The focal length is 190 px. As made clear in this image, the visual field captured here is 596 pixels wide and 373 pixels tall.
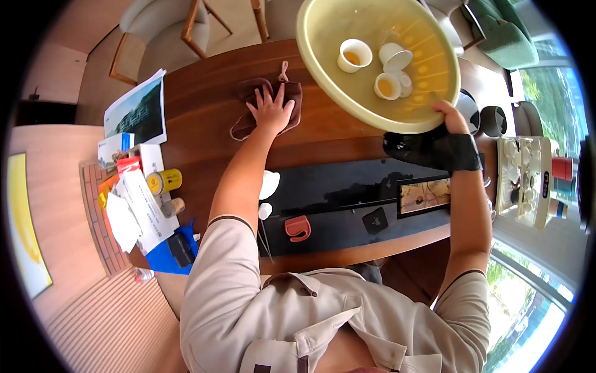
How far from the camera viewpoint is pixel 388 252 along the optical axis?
0.602 m

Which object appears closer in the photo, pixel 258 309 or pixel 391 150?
pixel 258 309

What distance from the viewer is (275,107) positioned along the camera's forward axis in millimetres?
473

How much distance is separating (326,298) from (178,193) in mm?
574

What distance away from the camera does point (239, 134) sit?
516 mm

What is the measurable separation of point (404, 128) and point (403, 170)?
28.4 centimetres

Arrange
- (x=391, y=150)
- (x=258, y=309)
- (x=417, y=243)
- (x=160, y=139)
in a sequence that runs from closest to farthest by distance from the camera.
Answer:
(x=258, y=309) < (x=391, y=150) < (x=160, y=139) < (x=417, y=243)

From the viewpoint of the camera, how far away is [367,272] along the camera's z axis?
2.065ft

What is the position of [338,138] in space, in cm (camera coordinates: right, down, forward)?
(10.8, -13.7, 55.1)

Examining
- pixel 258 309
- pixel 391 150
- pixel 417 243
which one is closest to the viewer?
pixel 258 309

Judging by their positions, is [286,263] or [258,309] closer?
[258,309]

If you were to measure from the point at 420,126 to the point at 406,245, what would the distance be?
50.3 centimetres

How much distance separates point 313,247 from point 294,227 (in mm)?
96

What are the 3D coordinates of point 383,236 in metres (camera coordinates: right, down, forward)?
(0.257, 0.163, 0.549)

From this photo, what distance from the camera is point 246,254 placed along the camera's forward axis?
23.7cm

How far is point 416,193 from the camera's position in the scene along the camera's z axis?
1.724ft

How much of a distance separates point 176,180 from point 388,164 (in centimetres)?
64.6

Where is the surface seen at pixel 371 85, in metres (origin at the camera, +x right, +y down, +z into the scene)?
(0.156, -0.222, 0.368)

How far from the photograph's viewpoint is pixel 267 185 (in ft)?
1.575

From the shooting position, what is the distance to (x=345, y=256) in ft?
1.954

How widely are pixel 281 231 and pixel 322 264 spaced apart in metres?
0.181

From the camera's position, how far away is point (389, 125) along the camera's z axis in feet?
0.887

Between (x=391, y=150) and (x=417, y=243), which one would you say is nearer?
(x=391, y=150)
